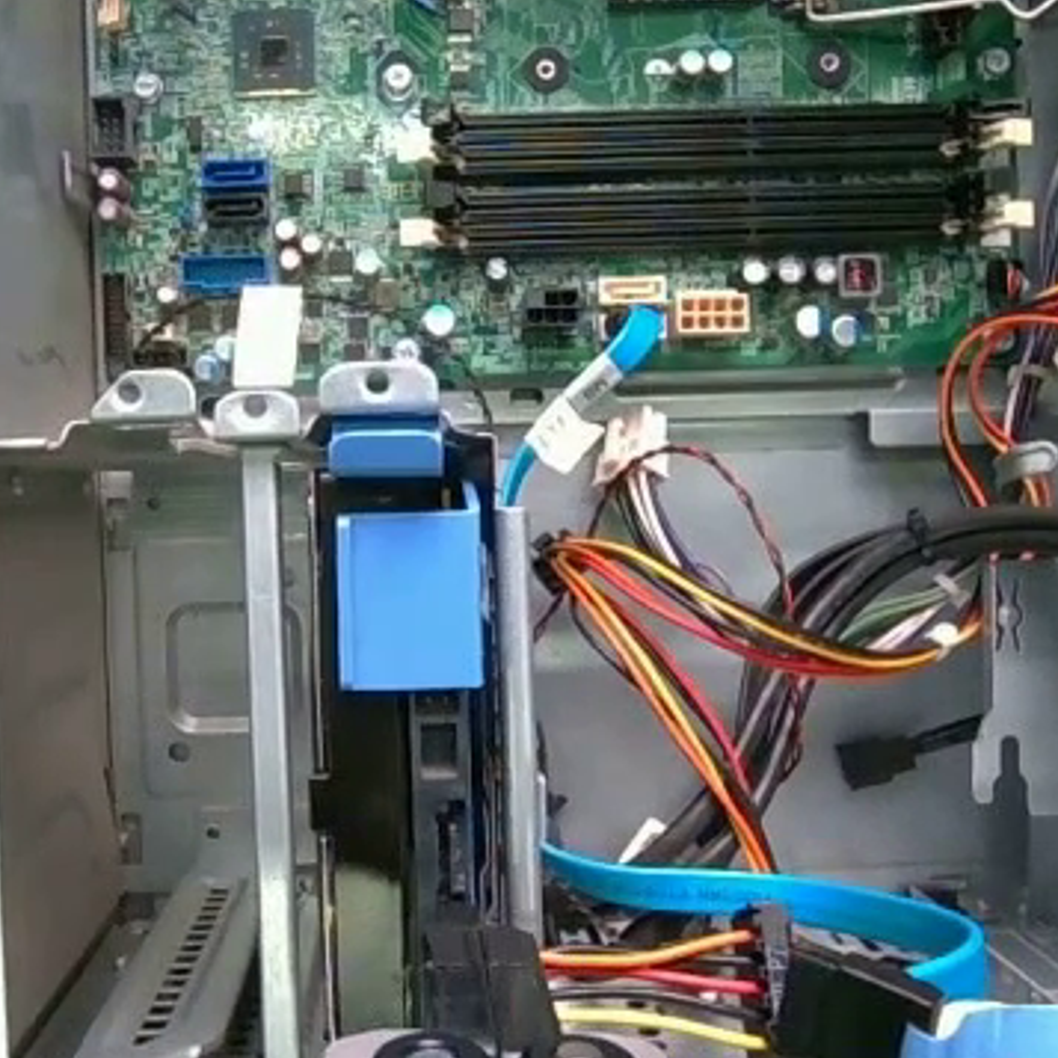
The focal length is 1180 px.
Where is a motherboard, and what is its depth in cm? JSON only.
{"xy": [469, 69], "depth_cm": 30.9}
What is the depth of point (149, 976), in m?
0.25
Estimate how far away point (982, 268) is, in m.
0.31
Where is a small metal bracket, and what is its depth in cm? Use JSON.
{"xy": [149, 395], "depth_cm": 17.0}
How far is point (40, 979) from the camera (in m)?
0.24
